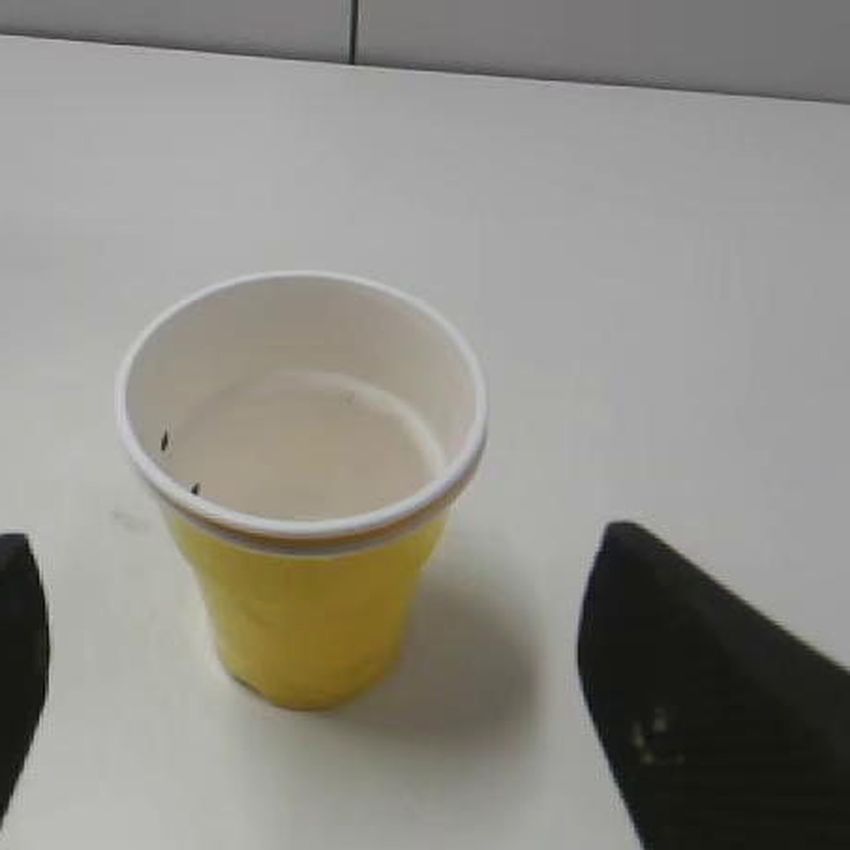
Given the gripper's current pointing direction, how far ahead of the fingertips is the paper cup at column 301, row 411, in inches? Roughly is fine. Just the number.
3
